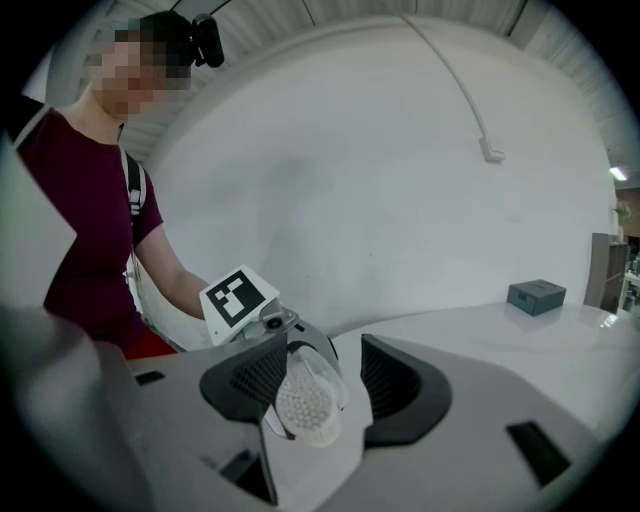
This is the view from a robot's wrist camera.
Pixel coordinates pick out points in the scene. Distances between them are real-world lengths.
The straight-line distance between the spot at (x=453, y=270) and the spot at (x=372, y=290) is 12 in.
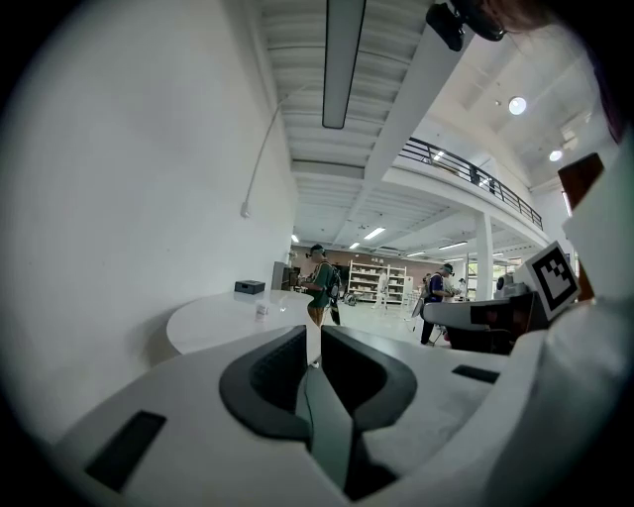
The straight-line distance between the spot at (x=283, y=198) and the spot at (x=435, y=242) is 178 in.
